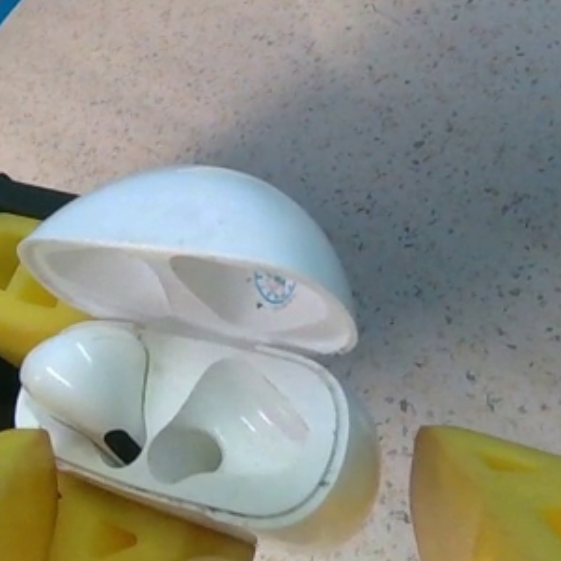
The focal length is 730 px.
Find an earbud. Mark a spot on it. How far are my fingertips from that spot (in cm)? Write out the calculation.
Where the fingertips would meet: at (231, 465), depth ≈ 9.3 cm
Earbud: at (88, 373), depth ≈ 9.1 cm
Ahead = object depth - fingertip depth = 9.1 - 9.3 = -0.2 cm
Right of the fingertips ≈ -1.8 cm
Down from the fingertips ≈ -1.2 cm
Distance = √(ahead² + right² + down²) = √((-0.2)² + (-1.8)² + (-1.2)²) = 2.2 cm
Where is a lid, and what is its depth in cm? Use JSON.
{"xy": [194, 250], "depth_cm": 8.1}
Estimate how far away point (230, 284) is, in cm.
8.7
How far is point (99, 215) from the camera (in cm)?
9.0
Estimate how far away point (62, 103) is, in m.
0.522
